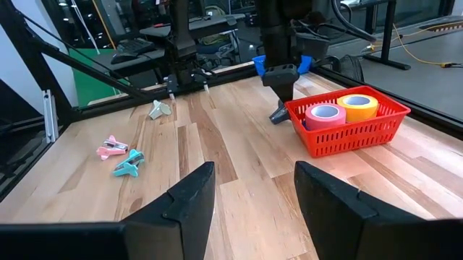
Q1. Give the along-axis distance from the fingertip plane to the yellow tape roll seen at [359, 104]. (in cm)
A1. 27.2 cm.

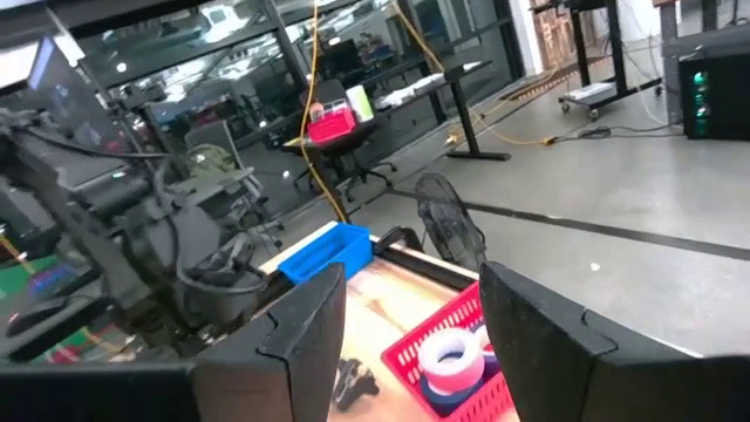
Q2. Give the along-axis distance from the fingertip plane to the pink tape roll seen at [454, 374]. (in cm)
A2. 17.2 cm.

